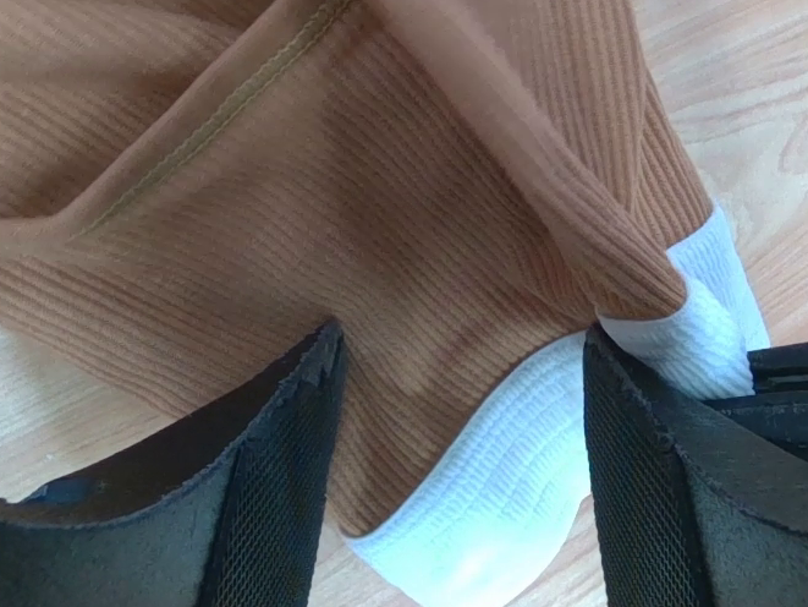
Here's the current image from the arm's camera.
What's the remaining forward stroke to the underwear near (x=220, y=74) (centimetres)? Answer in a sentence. The underwear near (x=220, y=74) is 1.7 cm ahead.
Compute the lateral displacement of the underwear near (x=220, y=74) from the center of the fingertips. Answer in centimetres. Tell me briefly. Roughly 3.7 cm to the left for the underwear near (x=220, y=74).
